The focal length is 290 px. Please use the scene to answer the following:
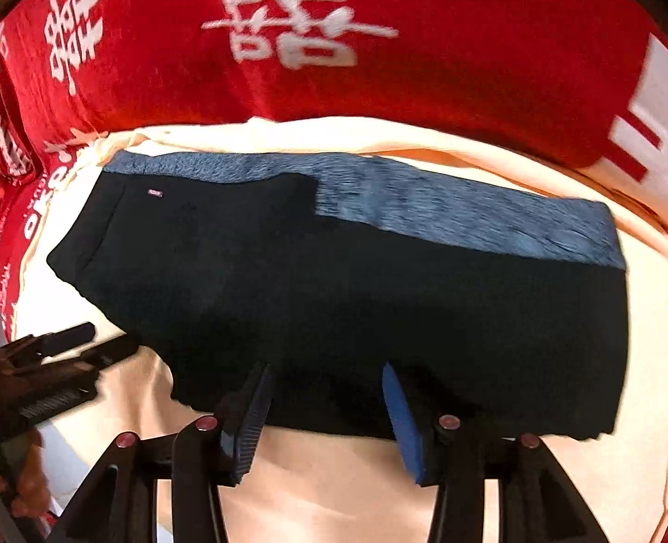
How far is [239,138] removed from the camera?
29.4 centimetres

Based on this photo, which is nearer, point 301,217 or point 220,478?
point 220,478

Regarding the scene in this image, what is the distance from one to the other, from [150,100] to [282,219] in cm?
28.3

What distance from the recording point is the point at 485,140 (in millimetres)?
222

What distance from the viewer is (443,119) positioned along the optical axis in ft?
0.724

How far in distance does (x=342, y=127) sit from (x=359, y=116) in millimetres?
22

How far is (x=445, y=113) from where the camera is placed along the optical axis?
0.697 ft

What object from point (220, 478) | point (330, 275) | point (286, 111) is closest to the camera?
point (220, 478)

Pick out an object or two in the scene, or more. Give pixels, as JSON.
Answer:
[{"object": "blue-grey patterned band", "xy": [450, 207]}, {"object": "small pink label", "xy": [154, 192]}, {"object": "cream cloth", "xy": [334, 500]}]

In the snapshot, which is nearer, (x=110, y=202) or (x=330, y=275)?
(x=330, y=275)

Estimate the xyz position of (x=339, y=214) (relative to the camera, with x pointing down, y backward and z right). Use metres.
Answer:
(-0.045, -0.224, 0.004)

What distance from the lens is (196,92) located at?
0.264 m

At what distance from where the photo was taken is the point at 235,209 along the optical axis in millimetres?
245

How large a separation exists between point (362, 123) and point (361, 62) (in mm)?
68

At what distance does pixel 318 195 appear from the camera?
0.774 ft

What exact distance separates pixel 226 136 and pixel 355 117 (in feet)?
0.505

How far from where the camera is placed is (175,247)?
0.790 ft

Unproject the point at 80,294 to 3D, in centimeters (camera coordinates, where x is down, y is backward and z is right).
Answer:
(1.9, -24.3, -30.3)
